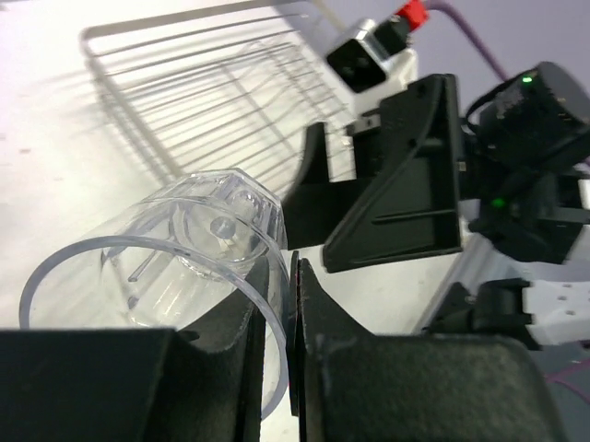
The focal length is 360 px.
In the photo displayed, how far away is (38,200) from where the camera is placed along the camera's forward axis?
378mm

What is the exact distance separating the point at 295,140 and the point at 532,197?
377 millimetres

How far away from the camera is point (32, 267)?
0.35 m

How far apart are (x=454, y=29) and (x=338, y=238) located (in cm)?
57.4

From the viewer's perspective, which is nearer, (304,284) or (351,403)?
(351,403)

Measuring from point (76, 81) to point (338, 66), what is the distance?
1.220ft

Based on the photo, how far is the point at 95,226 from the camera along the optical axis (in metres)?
0.39

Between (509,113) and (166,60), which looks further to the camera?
(166,60)

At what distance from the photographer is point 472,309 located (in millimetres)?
512

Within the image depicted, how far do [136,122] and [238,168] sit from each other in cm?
17.4

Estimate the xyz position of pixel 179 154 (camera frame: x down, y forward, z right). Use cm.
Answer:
(-9.3, 47.7, -16.2)

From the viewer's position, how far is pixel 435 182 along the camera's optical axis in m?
0.21

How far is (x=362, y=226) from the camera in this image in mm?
189

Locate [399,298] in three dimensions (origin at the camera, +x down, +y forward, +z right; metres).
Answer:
(0.114, 0.546, 0.150)

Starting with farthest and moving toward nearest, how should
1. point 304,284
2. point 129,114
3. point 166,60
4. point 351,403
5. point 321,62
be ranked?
point 321,62 > point 166,60 > point 129,114 > point 304,284 > point 351,403

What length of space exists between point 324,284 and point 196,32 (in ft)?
1.46

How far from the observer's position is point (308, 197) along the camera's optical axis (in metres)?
0.28

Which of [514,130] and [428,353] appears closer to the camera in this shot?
[428,353]

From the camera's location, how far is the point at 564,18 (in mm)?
503

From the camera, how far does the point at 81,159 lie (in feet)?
1.37

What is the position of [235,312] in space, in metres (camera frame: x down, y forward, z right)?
(0.023, 0.091, -0.017)

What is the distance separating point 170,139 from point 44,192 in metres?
0.16

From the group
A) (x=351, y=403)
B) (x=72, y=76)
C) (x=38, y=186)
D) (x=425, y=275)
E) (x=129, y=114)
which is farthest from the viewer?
(x=425, y=275)
